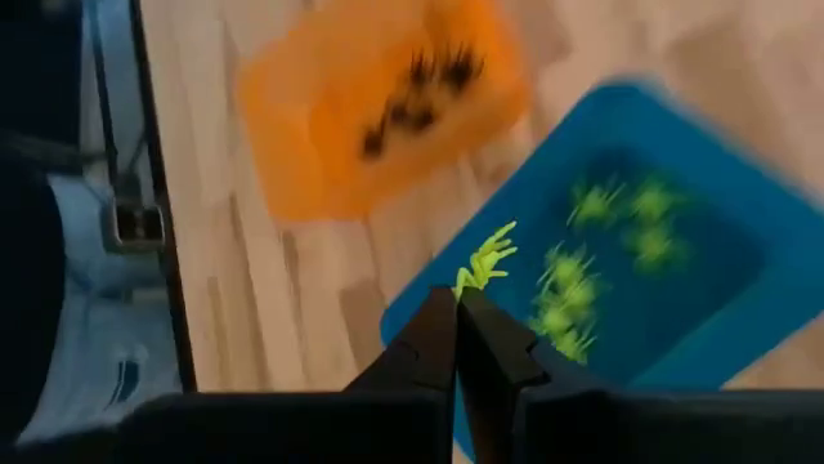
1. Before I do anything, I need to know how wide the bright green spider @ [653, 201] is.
Probably around 0.019 metres.
